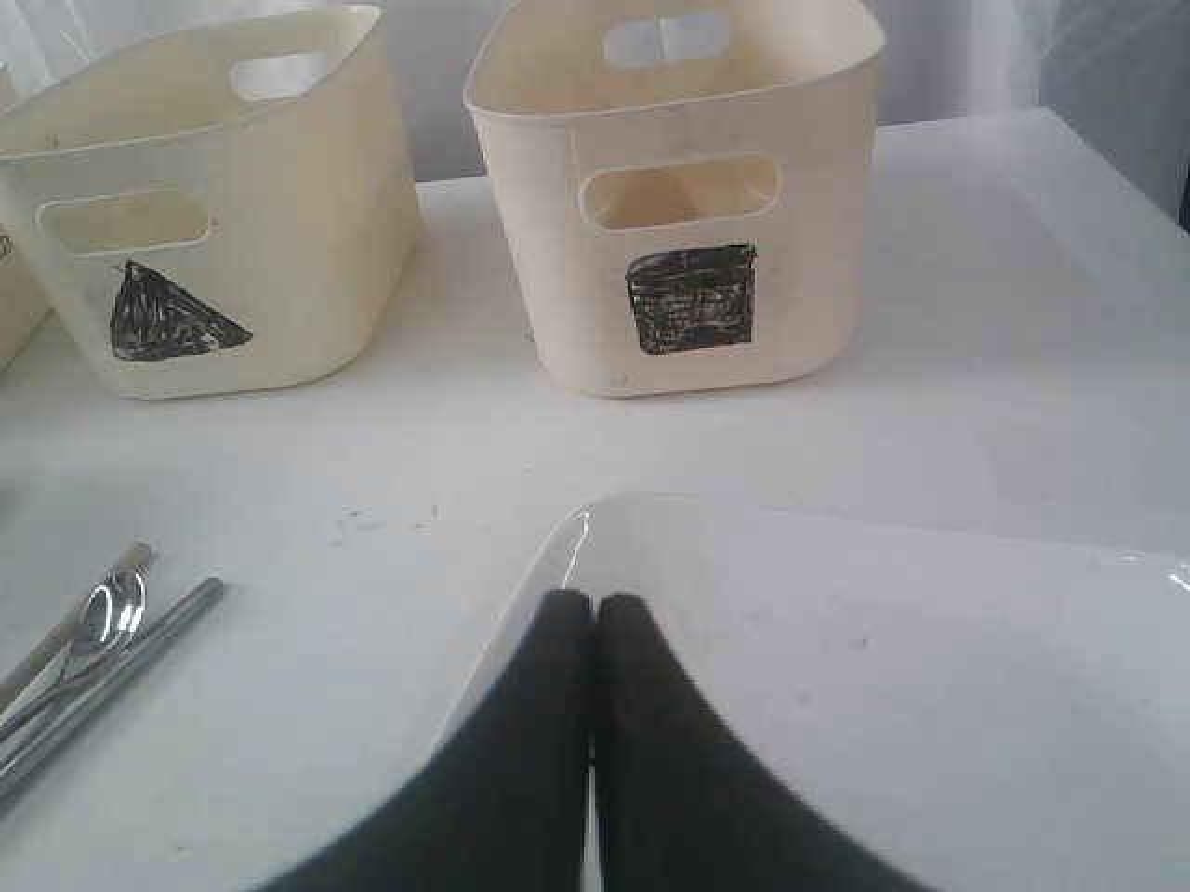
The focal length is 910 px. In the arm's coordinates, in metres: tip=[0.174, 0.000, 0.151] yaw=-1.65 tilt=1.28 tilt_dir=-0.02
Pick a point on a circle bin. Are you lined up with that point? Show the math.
Circle bin: pixel (675, 144)
Where the gripper would land if it went straight down: below the picture
Error right in the picture ≈ 0.027 m
Error up in the picture ≈ 0.272 m
Picture right, in the arm's axes = (cos(yaw), sin(yaw)) = (cos(-1.65), sin(-1.65)) = (-0.079, -0.997)
Picture up, in the arm's axes = (-sin(yaw), cos(yaw)) = (0.997, -0.079)
Move = error right × picture right + error up × picture up = 0.027 × (-0.079, -0.997) + 0.272 × (0.997, -0.079) = (0.269, -0.048) m
Target = tip + move = (0.174, 0.000) + (0.269, -0.048) = (0.443, -0.048) m
Distance to move = √(0.269² + (-0.048)²) = 0.273 m
Lined up (within 0.02 m)? 0.273 ≥ 0.02, so no
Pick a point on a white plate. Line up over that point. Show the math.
White plate: pixel (973, 697)
Where the gripper would land if it went straight down: below the picture
Error right in the picture ≈ 0.096 m
Error up in the picture ≈ 0.108 m
Picture right, in the arm's axes = (cos(yaw), sin(yaw)) = (cos(-1.65), sin(-1.65)) = (-0.079, -0.997)
Picture up, in the arm's axes = (-sin(yaw), cos(yaw)) = (0.997, -0.079)
Move = error right × picture right + error up × picture up = 0.096 × (-0.079, -0.997) + 0.108 × (0.997, -0.079) = (0.100, -0.104) m
Target = tip + move = (0.174, 0.000) + (0.100, -0.104) = (0.274, -0.104) m
Distance to move = √(0.100² + (-0.104)²) = 0.144 m
Lined up before moving (within 0.02 m)? 0.144 ≥ 0.02, so no
